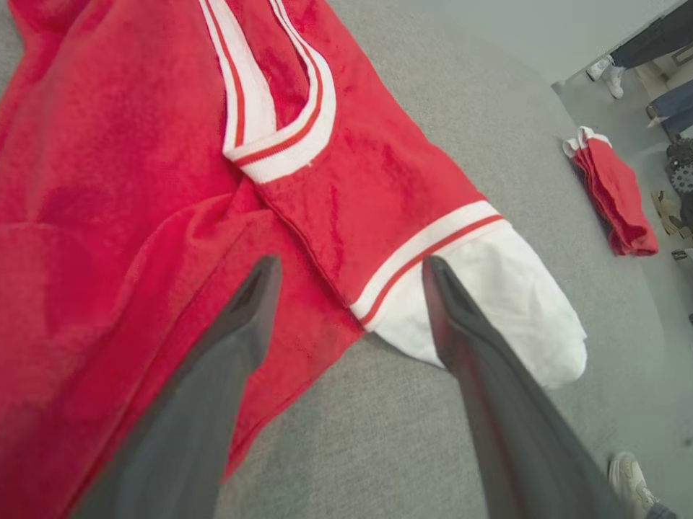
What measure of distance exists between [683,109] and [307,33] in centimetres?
405.4

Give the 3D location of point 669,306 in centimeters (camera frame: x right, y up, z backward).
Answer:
(147.9, -21.7, -158.8)

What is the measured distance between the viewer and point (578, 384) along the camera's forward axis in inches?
11.37

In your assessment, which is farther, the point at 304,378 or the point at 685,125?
the point at 685,125

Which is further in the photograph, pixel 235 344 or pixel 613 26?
pixel 613 26

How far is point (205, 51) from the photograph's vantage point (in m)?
0.159

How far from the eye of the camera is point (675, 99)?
2.865 metres

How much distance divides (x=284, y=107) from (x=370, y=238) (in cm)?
8.0

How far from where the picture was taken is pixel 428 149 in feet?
0.658

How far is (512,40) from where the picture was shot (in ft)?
2.734

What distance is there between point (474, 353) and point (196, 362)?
56 mm

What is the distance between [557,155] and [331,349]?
0.393m

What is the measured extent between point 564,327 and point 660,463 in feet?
4.611

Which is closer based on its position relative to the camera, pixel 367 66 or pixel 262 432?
pixel 262 432

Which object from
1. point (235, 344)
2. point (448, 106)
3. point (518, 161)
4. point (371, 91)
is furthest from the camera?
point (518, 161)

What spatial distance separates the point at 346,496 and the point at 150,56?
201 millimetres

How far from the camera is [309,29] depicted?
213mm

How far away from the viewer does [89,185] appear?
117mm

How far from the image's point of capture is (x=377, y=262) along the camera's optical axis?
16.9 centimetres

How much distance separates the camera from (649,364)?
40.6cm

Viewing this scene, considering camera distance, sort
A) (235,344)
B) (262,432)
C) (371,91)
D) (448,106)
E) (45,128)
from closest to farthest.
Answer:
(235,344), (45,128), (262,432), (371,91), (448,106)

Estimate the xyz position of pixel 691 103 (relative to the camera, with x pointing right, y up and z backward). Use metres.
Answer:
(2.865, 1.297, -2.788)

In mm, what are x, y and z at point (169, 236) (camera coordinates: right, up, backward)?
(-68, 9, -134)
